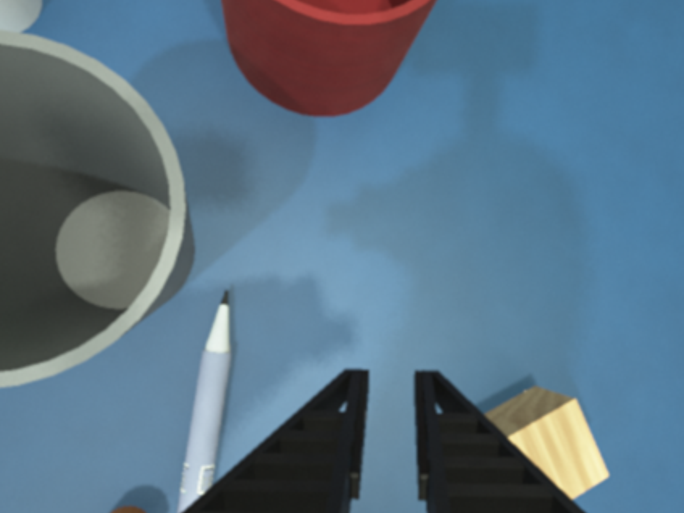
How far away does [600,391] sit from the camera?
0.801ft

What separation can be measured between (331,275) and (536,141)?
117mm

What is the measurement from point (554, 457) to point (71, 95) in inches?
7.85

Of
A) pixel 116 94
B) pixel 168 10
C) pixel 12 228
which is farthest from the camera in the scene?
pixel 168 10

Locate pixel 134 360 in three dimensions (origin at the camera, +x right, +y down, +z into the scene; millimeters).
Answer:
(-79, 40, 220)

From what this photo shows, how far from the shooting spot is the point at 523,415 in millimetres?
215

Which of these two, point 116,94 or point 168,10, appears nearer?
point 116,94

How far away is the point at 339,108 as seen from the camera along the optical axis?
22.9cm

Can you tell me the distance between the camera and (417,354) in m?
0.234

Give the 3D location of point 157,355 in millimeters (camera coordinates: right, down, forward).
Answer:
(-71, 39, 221)

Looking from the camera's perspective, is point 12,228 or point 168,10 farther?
point 168,10

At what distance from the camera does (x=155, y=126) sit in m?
0.123

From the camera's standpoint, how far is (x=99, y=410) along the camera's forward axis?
21.7 centimetres

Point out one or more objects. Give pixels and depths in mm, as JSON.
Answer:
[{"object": "pen", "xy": [207, 410], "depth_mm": 212}, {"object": "block", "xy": [552, 437], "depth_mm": 204}, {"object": "cup", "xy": [21, 208], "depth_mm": 189}]

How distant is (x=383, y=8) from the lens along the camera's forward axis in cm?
24.0

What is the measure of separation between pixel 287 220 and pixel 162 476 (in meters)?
0.110

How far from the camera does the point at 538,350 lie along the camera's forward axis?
24.2 centimetres

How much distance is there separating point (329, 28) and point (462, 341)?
0.468 feet
